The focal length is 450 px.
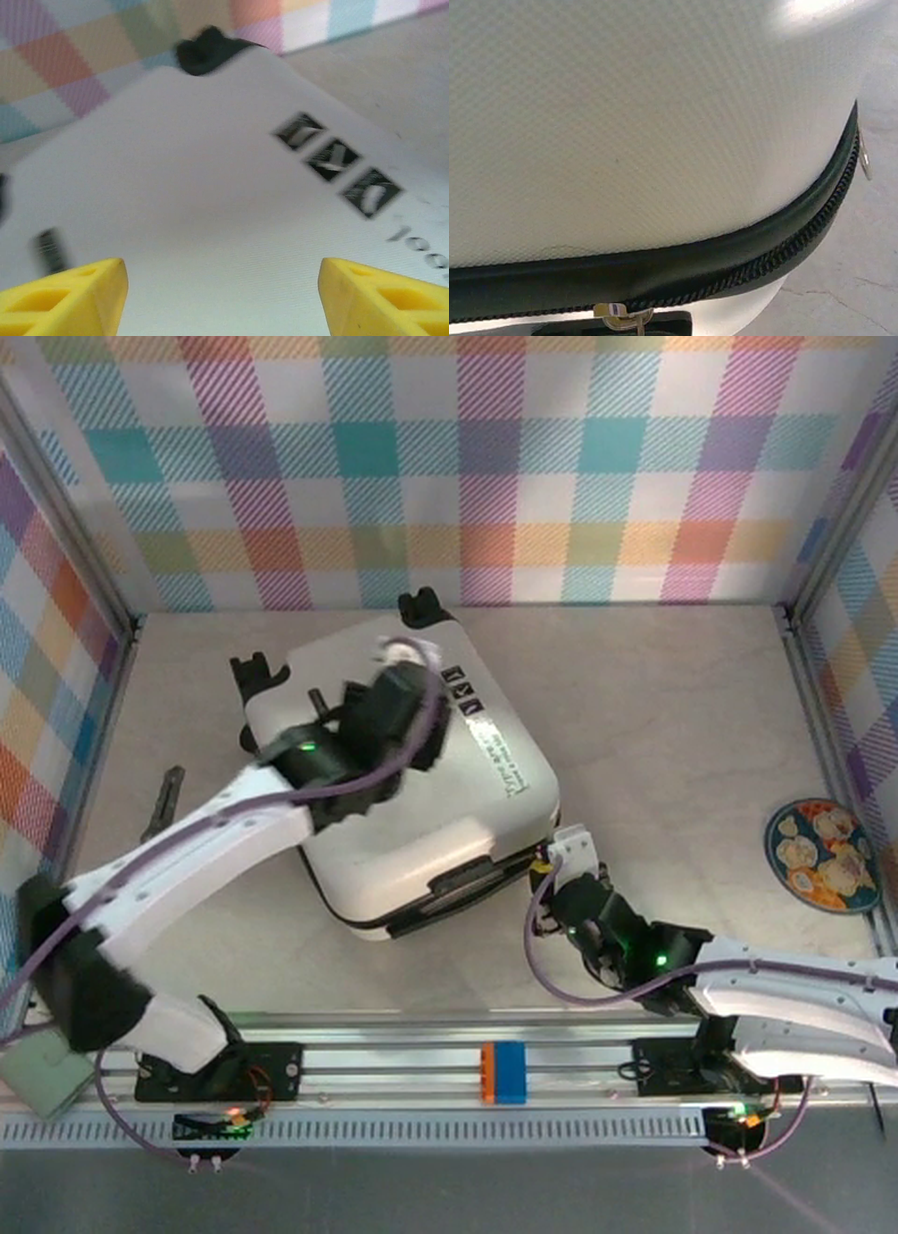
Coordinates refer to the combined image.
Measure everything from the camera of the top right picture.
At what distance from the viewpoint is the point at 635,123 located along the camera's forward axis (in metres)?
0.074

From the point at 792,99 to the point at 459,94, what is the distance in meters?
0.054

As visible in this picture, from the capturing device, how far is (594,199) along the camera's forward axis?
8.3 cm

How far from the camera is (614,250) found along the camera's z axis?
0.302ft

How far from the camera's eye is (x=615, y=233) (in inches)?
3.50

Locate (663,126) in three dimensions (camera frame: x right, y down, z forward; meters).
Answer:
(-0.002, -0.007, 0.075)

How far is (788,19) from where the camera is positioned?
6.8 centimetres

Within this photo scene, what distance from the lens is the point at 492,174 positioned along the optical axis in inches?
2.95

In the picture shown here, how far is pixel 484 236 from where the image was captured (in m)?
0.083

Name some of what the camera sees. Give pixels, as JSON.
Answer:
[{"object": "black zipper band", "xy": [736, 260]}]

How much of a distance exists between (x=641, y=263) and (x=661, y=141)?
2.9cm

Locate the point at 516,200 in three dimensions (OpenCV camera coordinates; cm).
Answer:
(-2.9, 0.6, 7.9)

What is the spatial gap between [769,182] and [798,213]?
0.013 m

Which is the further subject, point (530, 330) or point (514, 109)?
point (530, 330)

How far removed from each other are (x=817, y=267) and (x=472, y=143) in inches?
7.31

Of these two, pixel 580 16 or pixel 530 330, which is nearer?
pixel 580 16

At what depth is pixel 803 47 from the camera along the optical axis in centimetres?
7.2
